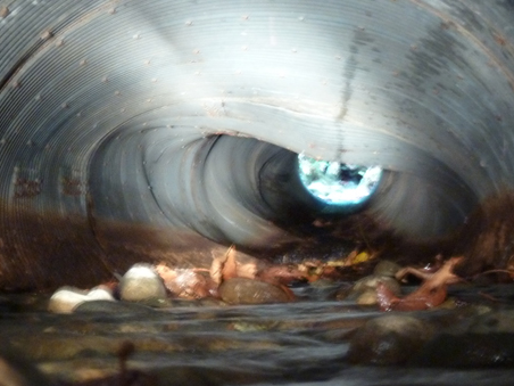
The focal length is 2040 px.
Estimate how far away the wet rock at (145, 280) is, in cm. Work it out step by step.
Edges: (118, 287), (165, 287)
True span ≈ 9.7 cm
Span in the image = 165 - 118 = 47 px
Depth = focal length · true span / span in the image = 2040 · 9.7 / 47 = 421.0 cm
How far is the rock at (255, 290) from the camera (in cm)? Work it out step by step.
Edges: (218, 295), (291, 295)
True span ≈ 15.0 cm
Span in the image = 291 - 218 = 73 px
Depth = focal length · true span / span in the image = 2040 · 15.0 / 73 = 419.2 cm
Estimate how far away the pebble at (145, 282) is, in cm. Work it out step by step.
Edges: (118, 288), (166, 288)
True span ≈ 9.7 cm
Span in the image = 166 - 118 = 48 px
Depth = focal length · true span / span in the image = 2040 · 9.7 / 48 = 412.2 cm
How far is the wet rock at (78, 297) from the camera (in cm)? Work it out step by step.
Edges: (48, 301), (115, 299)
True span ≈ 12.4 cm
Span in the image = √((115 - 48)² + (301 - 299)²) = 67 px
Depth = focal length · true span / span in the image = 2040 · 12.4 / 67 = 377.6 cm
